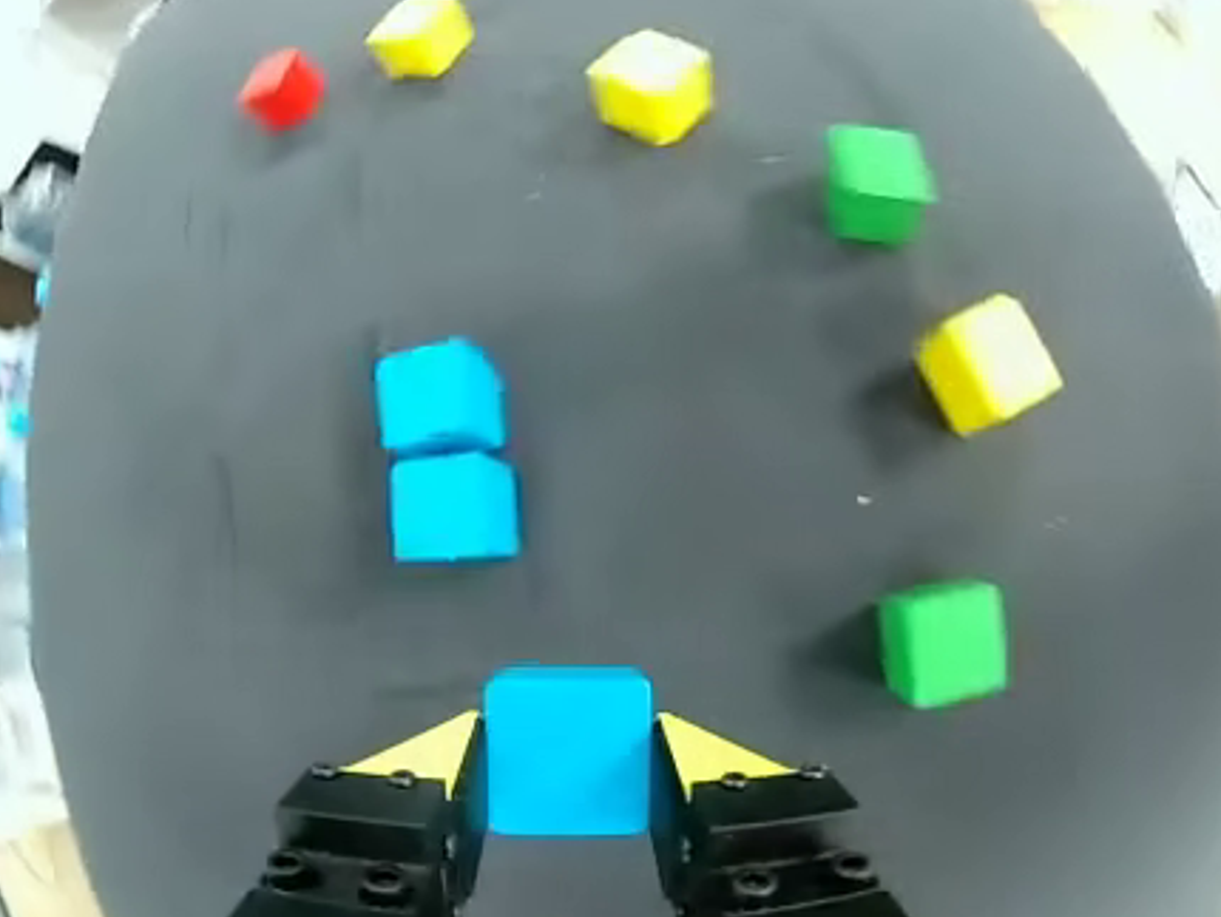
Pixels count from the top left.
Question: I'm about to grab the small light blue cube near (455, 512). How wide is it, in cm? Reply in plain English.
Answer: Edge to edge, the small light blue cube near (455, 512) spans 3.8 cm.

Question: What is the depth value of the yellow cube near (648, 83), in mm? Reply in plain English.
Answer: The yellow cube near (648, 83) is at a depth of 173 mm.

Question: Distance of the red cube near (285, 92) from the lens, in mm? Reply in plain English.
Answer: The red cube near (285, 92) appears at a camera distance of 229 mm.

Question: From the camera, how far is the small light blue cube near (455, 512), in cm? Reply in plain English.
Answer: Measured from the camera, the small light blue cube near (455, 512) is 17.1 cm away.

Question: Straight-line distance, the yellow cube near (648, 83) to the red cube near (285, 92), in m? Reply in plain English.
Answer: The yellow cube near (648, 83) and the red cube near (285, 92) sit about 0.191 m from each other.

